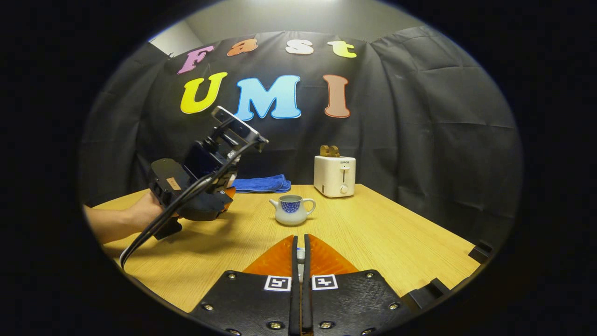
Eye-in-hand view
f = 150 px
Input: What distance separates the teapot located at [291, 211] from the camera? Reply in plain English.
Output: The camera is 33.6 cm from the teapot located at [291, 211].
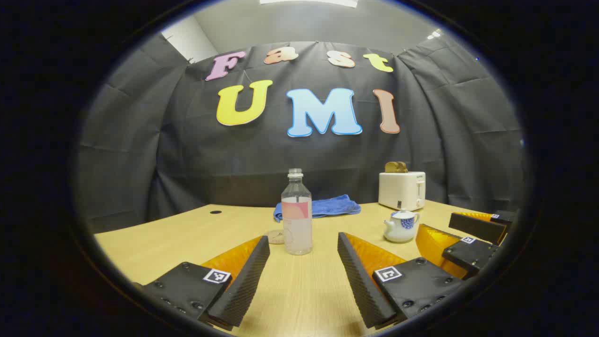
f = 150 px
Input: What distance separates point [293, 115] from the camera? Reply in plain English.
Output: The camera is 73.8 cm from point [293, 115].
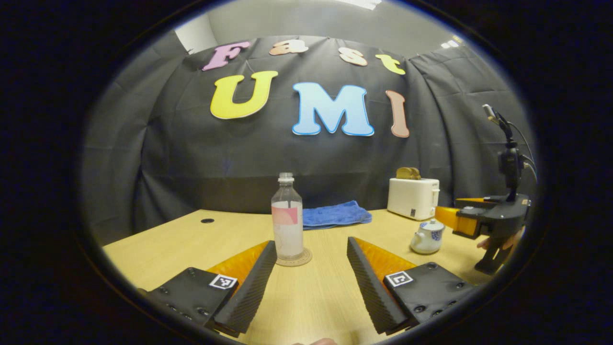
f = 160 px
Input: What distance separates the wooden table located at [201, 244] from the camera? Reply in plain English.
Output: The camera is 31.3 cm from the wooden table located at [201, 244].
